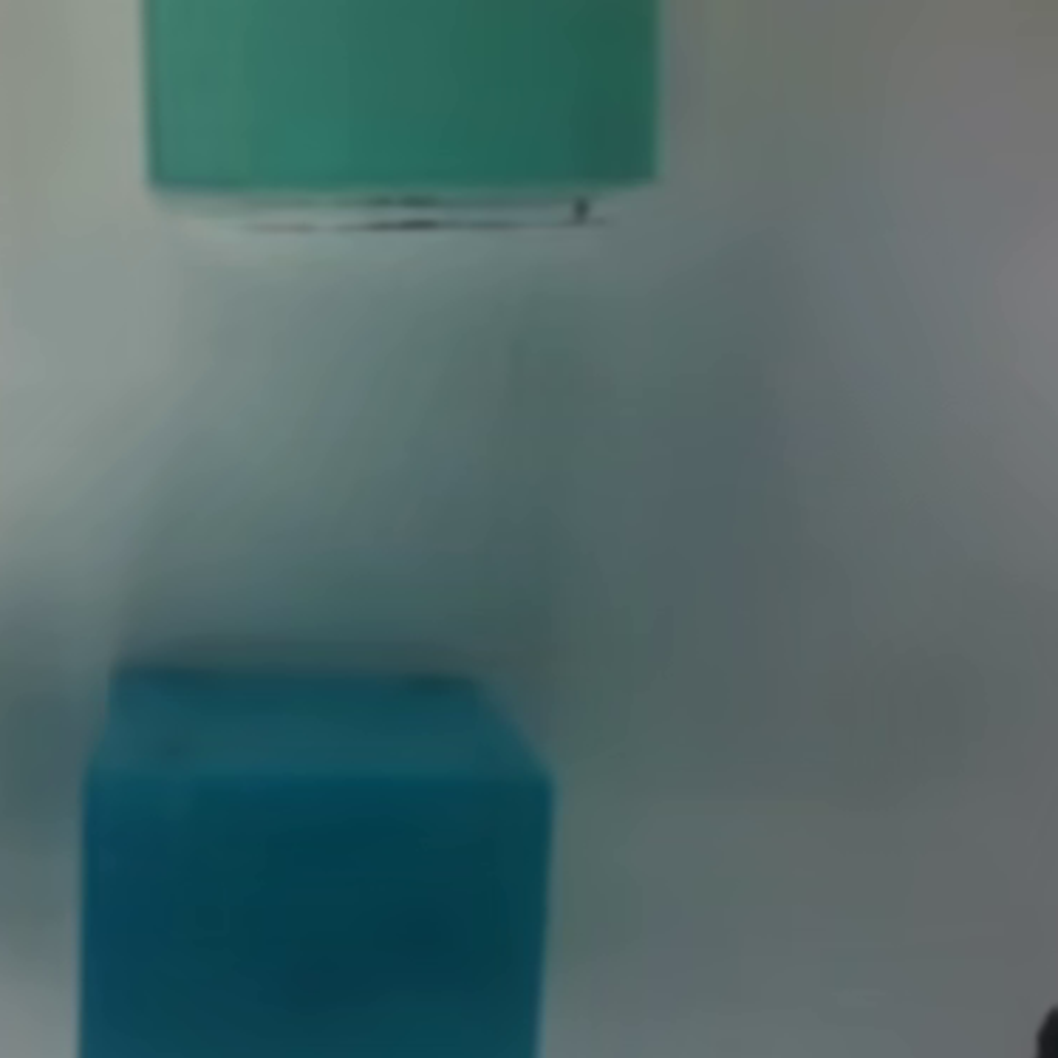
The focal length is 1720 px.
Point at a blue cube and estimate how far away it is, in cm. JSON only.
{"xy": [309, 937], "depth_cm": 14.1}
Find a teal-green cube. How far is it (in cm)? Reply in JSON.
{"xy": [400, 94], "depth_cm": 13.1}
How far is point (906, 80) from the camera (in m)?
0.170
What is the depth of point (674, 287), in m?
0.172
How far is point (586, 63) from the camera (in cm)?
13.2
